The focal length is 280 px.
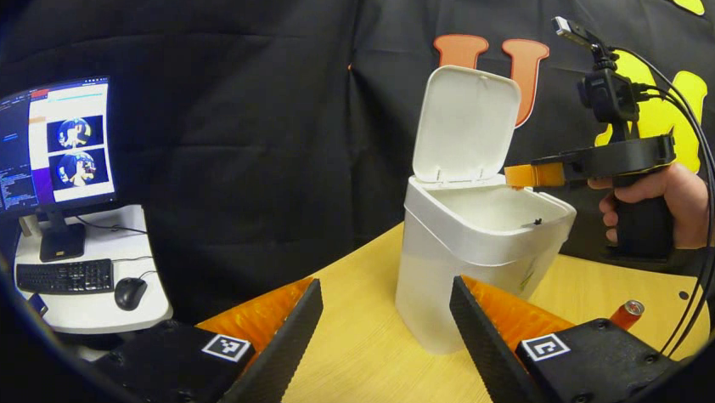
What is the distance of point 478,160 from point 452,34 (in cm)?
47.1

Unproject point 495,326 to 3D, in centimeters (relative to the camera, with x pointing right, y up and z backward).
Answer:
(5.4, -6.1, -9.1)

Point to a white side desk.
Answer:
[92,312]

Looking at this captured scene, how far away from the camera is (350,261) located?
1.929ft

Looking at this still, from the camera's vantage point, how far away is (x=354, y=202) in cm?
91.3

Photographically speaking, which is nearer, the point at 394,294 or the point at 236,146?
the point at 394,294

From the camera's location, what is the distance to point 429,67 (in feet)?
2.078

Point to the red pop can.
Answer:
(626,313)

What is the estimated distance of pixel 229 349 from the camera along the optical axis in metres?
0.073

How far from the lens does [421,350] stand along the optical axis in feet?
1.195

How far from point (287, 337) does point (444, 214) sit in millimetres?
223

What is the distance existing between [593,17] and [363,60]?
0.684 meters

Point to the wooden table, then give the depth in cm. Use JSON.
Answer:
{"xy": [362, 376], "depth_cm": 32.1}

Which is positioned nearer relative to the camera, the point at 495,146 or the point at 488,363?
the point at 488,363

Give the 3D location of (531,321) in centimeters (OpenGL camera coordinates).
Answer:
(6.9, -6.1, -8.7)

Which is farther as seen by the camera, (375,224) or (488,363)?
(375,224)

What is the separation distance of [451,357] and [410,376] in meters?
0.075

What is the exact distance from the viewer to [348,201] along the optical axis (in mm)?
910

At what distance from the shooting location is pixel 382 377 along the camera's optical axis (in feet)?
1.047

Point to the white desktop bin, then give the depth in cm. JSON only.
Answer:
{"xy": [446, 267], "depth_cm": 28.6}

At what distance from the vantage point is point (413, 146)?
72.5 cm
